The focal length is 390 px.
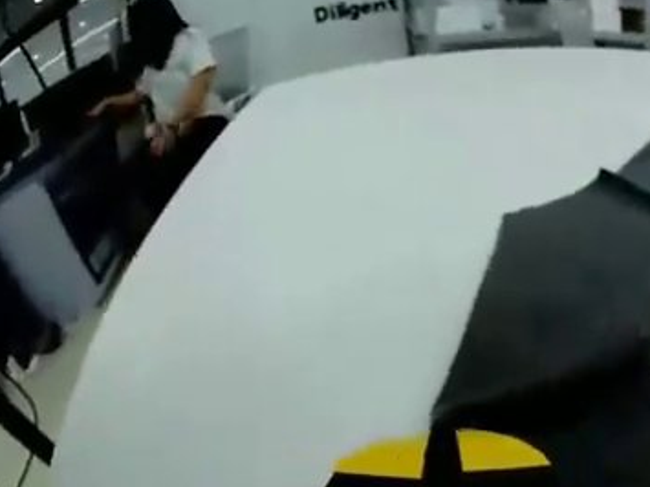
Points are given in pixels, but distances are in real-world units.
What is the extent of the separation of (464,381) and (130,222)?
89.82 inches

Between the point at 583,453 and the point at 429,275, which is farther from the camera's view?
the point at 429,275

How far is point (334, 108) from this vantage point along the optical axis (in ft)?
1.739

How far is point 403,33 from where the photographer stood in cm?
224.5

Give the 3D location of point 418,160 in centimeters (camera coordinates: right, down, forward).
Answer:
(7.6, -7.0, 31.2)

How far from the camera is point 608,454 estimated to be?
8.5cm

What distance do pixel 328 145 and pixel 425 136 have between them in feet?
0.330

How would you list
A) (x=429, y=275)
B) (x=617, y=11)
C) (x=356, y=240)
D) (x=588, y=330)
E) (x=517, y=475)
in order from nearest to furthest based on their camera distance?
(x=517, y=475) < (x=588, y=330) < (x=429, y=275) < (x=356, y=240) < (x=617, y=11)

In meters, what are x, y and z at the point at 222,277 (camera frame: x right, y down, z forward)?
(-0.066, 0.021, 0.242)

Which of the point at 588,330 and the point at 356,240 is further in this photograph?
the point at 356,240

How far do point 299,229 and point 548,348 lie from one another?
0.592 ft

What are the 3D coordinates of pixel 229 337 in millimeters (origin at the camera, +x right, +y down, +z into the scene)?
(-51, 47, 194)

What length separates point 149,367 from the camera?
19.2 cm

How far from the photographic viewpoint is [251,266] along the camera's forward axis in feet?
0.797

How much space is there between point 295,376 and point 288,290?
2.37 inches

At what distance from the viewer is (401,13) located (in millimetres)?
2179

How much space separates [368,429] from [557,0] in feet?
6.910

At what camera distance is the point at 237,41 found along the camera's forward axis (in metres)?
1.720

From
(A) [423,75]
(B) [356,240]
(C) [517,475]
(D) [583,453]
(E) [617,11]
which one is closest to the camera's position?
(C) [517,475]

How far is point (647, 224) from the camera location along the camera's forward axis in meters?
0.164

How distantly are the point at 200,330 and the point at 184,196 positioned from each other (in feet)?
0.722

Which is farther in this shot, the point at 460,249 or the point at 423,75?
the point at 423,75

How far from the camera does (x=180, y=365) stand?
18.6cm
